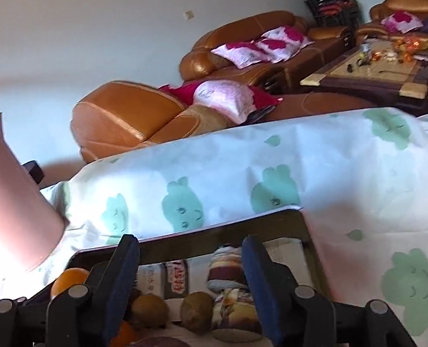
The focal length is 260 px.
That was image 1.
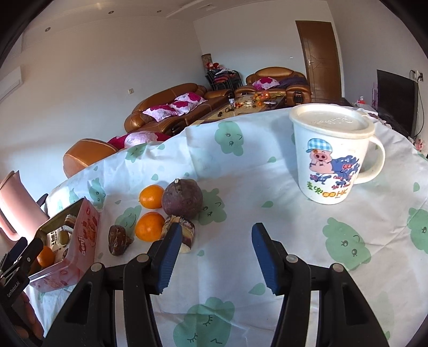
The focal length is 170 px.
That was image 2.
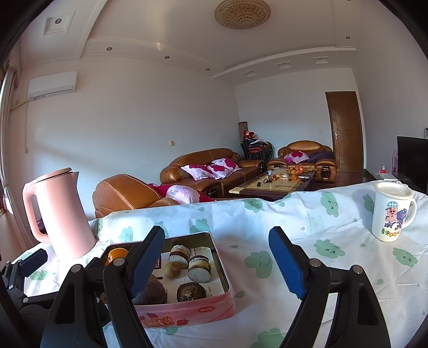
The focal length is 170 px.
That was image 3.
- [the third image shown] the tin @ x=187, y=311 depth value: 131 millimeters
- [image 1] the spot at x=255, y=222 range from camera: 185 millimeters
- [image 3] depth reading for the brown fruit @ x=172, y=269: 224 millimeters
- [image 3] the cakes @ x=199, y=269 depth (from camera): 207 millimeters
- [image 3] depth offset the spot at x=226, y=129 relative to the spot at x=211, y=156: 824 millimeters
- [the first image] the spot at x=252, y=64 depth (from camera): 2085 millimeters
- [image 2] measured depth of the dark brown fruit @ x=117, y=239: 163 millimeters
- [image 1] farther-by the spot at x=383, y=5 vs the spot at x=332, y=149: 2239 millimeters
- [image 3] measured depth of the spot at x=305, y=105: 3424 millimeters
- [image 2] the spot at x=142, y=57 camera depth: 2348 millimeters
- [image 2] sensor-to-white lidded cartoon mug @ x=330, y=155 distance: 120 millimeters
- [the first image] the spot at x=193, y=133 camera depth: 992 millimeters
